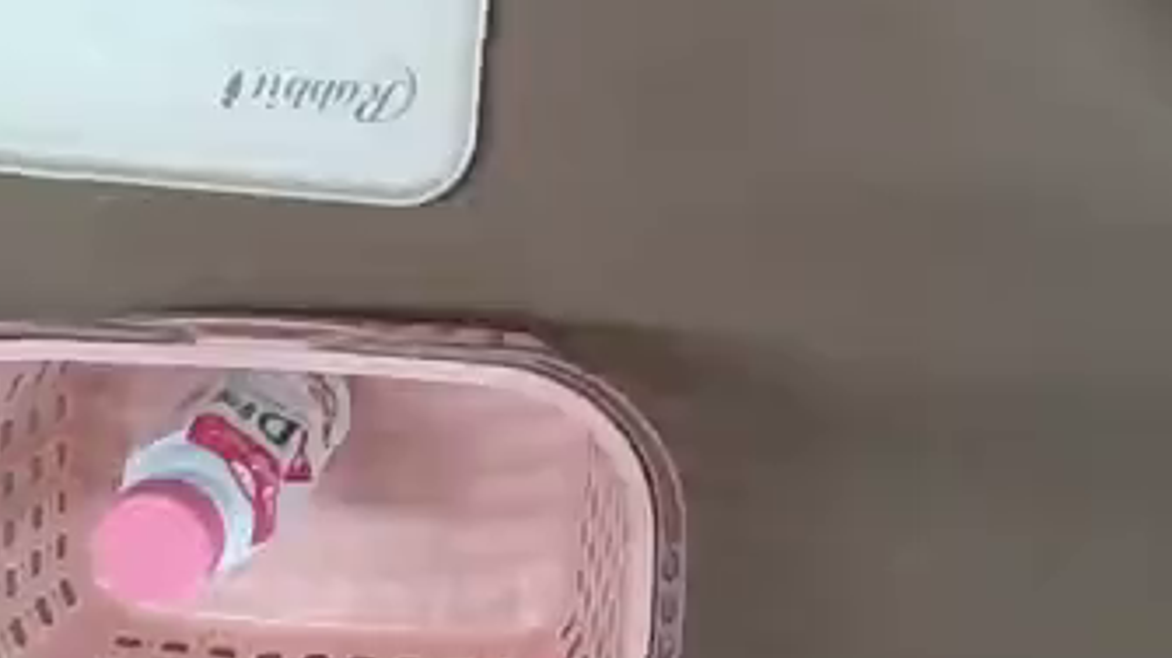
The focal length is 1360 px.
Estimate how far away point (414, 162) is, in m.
0.617
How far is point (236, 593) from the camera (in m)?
0.650
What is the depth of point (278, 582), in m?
0.649
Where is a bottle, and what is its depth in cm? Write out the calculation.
Position in the image: (257, 439)
Edge pixels: (172, 431), (270, 536)
Size in pixels = √((270 − 172)² + (536 − 431)²) = 144 px
Physical size ≈ 5.1 cm
Distance from the camera = focal length × physical size ÷ size in pixels = 1360 × 5.1 ÷ 144 = 48.2 cm
